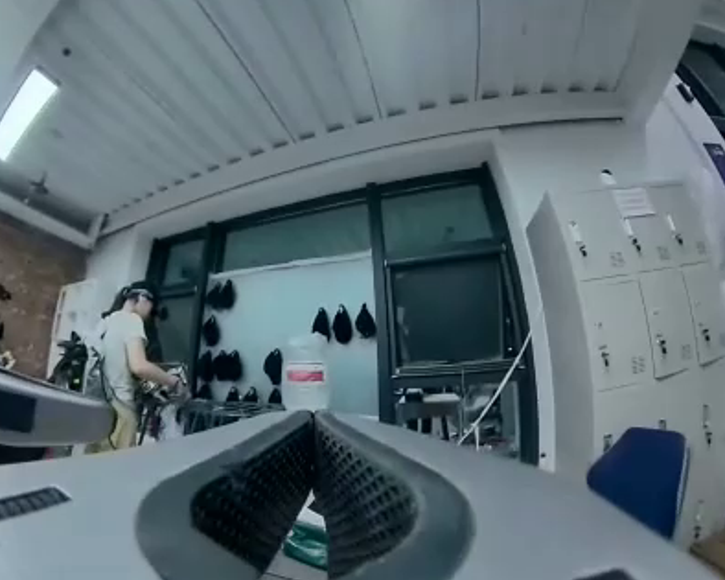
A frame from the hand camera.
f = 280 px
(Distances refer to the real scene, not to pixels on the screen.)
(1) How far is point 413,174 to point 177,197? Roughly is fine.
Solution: 267 cm
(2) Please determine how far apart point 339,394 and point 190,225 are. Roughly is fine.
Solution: 275 cm
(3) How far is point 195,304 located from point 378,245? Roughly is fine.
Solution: 209 cm
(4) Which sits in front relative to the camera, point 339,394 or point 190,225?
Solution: Point 339,394
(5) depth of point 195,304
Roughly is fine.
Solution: 277 cm
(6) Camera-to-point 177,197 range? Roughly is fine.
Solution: 275 cm
